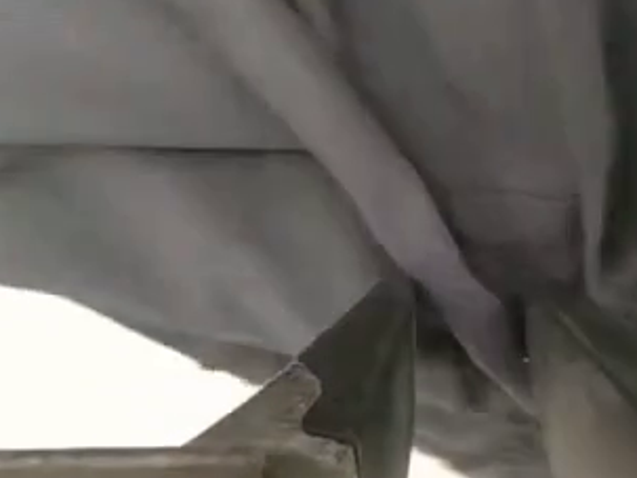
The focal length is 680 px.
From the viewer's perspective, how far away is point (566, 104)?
99 millimetres

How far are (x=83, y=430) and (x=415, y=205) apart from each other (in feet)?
0.367

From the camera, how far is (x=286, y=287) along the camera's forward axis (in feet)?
0.390

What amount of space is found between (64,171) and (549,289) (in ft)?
0.285

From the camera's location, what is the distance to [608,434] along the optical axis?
0.230 feet

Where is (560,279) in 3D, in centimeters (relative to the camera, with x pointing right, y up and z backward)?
(4.0, -0.7, -10.8)

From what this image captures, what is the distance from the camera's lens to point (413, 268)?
4.20 inches

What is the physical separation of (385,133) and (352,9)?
0.020 meters

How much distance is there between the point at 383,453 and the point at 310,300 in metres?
0.047

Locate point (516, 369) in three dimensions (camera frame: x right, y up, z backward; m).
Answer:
(0.031, -0.021, -0.107)

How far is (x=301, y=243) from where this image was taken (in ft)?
0.389

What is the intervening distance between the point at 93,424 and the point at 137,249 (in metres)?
0.069

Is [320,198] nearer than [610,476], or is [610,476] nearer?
[610,476]

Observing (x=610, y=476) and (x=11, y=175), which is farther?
(x=11, y=175)

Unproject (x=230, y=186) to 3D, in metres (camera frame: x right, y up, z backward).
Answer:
(-0.015, 0.009, -0.123)

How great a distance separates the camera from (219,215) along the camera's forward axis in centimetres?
12.2

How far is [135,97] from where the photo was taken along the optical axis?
0.387 ft

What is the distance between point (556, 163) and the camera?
103 millimetres

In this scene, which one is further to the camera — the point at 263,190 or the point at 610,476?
the point at 263,190

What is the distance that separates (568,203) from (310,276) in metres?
0.045

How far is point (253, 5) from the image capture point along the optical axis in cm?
10.4
